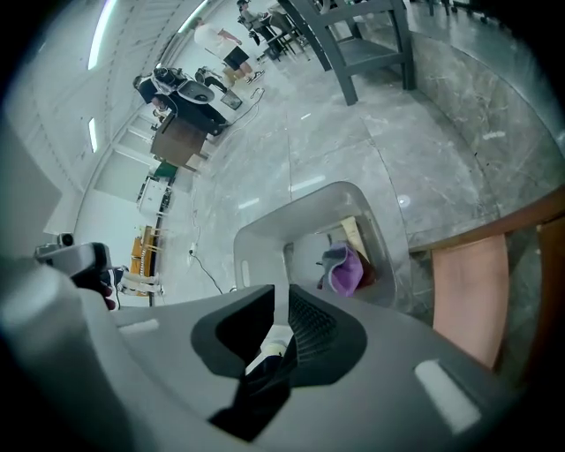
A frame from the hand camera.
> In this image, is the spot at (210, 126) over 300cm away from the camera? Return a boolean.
False
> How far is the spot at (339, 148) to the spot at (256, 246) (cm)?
~53.1cm.
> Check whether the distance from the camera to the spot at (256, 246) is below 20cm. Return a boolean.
False
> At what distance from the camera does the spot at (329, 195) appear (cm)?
~27.8cm.
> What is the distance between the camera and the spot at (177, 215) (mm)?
~1931mm.
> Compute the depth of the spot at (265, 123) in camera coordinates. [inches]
~37.2in.
